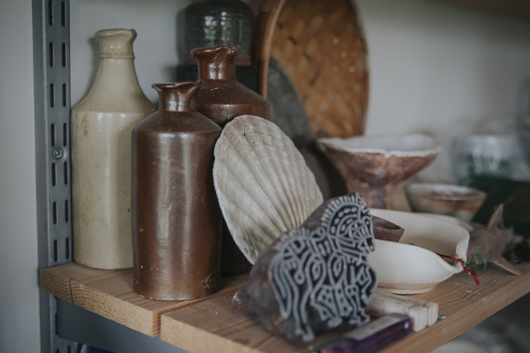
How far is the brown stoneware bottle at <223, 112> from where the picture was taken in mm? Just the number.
634
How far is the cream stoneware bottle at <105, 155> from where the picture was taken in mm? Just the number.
644
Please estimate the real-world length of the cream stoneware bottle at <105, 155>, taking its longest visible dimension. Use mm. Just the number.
208
